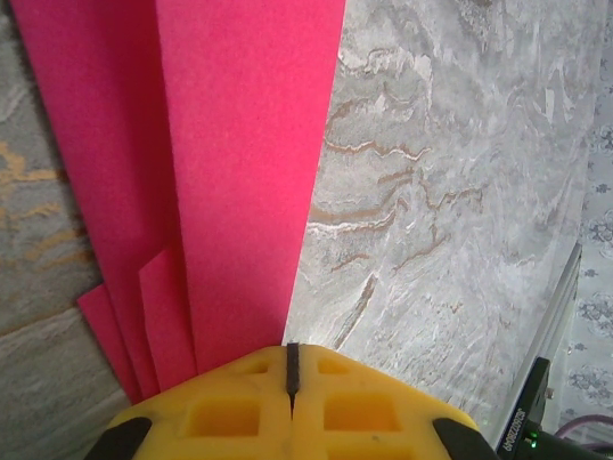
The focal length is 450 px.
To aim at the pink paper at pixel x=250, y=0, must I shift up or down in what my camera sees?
Up
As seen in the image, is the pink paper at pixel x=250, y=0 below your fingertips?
No
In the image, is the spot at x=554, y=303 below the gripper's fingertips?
No
